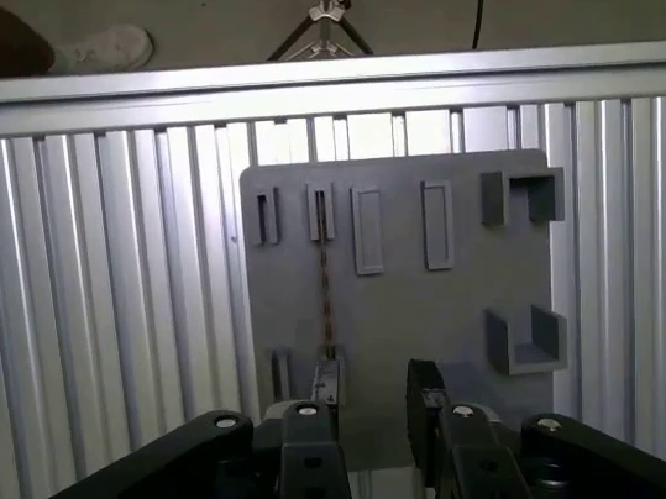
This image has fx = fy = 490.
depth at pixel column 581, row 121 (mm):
331
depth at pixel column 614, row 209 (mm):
338
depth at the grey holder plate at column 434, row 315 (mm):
333
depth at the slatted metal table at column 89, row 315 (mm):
333
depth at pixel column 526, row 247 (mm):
332
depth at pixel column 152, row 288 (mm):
331
